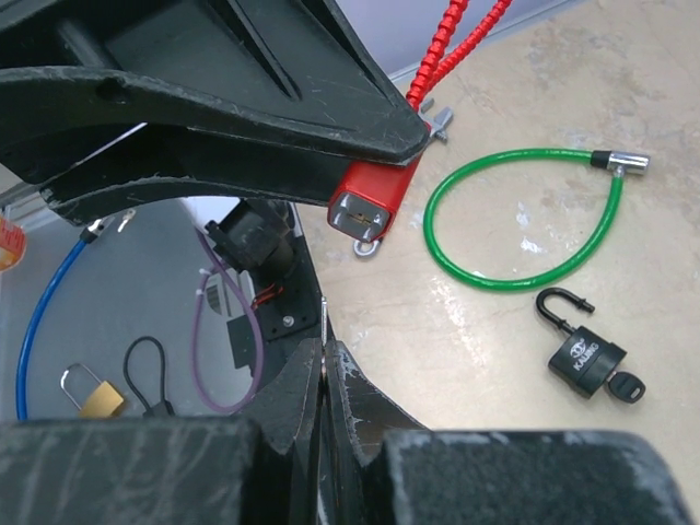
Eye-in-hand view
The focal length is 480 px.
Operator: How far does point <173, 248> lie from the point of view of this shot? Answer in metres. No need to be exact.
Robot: 0.68 meters
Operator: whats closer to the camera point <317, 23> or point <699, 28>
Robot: Point <317, 23>
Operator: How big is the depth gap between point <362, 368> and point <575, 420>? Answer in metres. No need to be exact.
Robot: 0.08 meters
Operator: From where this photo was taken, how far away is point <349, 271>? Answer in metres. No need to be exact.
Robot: 0.60 meters
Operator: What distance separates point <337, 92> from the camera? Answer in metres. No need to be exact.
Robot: 0.13 meters
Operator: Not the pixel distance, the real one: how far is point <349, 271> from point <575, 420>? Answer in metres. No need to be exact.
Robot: 0.29 meters
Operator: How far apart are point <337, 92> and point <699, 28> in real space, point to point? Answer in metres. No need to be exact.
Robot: 0.71 meters
